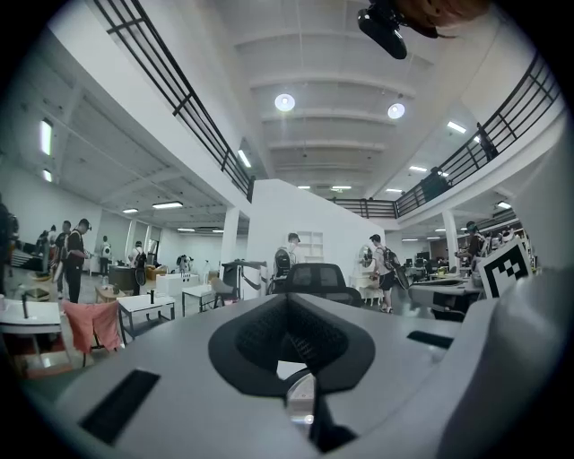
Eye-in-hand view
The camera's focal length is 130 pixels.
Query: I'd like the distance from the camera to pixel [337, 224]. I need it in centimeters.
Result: 427.0
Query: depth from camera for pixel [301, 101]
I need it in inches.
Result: 170.6
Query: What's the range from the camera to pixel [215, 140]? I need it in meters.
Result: 2.665
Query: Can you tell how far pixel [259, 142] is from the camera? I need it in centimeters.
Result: 528.0
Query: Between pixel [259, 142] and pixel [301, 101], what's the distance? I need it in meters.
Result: 2.448
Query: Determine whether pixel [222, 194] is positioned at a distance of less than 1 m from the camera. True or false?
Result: false
